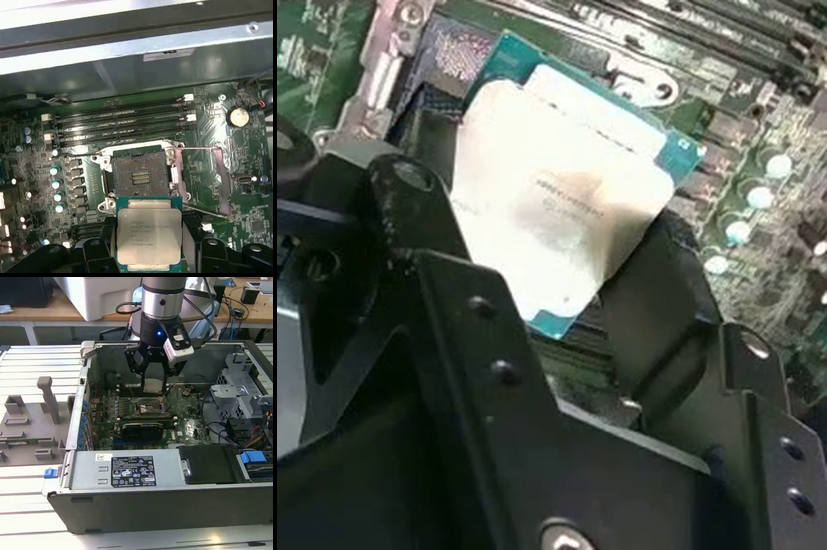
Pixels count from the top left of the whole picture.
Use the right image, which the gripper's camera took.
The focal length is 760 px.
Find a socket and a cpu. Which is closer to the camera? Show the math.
Socket: at (449, 58), depth ≈ 23.0 cm
Cpu: at (558, 205), depth ≈ 14.4 cm
Compare the depths: 14.4 < 23.0
Answer: cpu
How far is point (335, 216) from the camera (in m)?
0.109
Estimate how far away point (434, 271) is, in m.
0.091
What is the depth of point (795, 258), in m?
0.273
